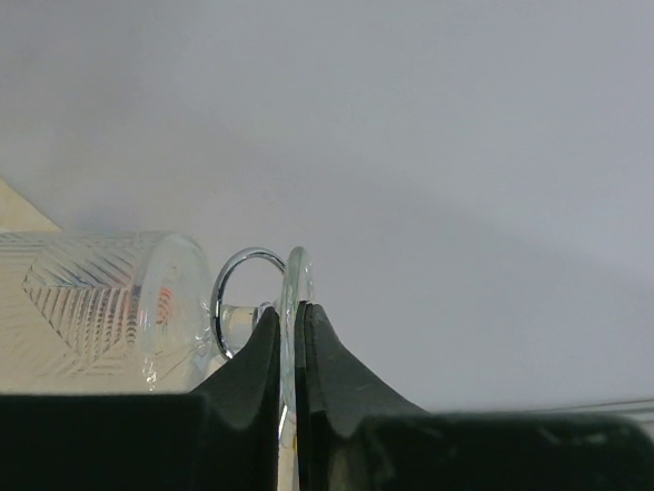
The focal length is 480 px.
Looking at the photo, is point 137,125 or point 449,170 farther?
point 449,170

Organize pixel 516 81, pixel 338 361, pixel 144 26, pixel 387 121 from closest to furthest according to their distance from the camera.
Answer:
pixel 338 361, pixel 144 26, pixel 516 81, pixel 387 121

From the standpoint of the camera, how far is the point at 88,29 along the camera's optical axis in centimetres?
34.7

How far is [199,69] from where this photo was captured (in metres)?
0.371

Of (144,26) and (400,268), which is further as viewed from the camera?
(400,268)

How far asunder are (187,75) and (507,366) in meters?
0.616

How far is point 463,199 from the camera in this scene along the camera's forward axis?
47.6 cm

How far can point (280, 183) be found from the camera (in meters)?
0.462

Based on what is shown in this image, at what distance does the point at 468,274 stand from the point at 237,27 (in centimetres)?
36.9

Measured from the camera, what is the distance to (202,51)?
1.183 feet

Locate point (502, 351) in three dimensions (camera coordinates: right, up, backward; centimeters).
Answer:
(25.0, -15.2, -70.3)

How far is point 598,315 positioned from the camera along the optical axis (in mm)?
624

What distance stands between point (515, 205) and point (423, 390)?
43.3 centimetres

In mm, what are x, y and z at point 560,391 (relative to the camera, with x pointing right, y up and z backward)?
(377, -237, -799)

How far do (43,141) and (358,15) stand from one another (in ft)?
0.986

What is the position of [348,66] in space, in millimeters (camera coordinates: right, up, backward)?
(16, 137, -371)

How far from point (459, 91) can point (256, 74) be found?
16.0cm

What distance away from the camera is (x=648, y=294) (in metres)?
0.585

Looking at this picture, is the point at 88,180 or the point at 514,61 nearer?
the point at 514,61

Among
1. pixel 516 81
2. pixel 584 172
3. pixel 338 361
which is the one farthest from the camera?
pixel 584 172

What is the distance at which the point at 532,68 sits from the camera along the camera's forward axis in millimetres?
370

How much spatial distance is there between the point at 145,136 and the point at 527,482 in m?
0.441

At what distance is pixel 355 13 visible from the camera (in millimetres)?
340
